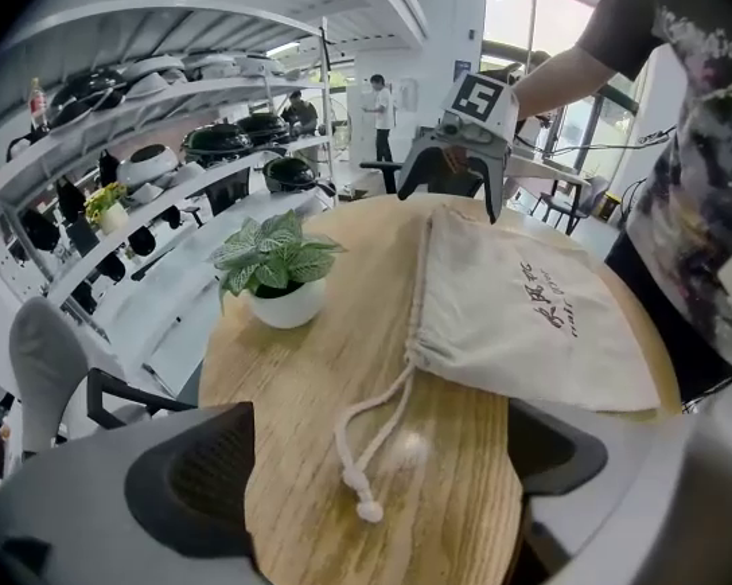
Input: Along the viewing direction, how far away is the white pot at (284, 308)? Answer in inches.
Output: About 5.5 in.
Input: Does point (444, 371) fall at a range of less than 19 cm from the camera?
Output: Yes
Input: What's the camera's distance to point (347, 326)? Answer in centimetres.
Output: The camera is 16.9 cm from point (347, 326).
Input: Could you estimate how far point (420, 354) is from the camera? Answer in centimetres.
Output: It's roughly 12.4 cm from the lens.
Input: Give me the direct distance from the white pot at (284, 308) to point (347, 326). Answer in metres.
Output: Just about 0.054 m.
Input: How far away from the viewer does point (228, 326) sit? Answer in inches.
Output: 6.8 in from the camera.
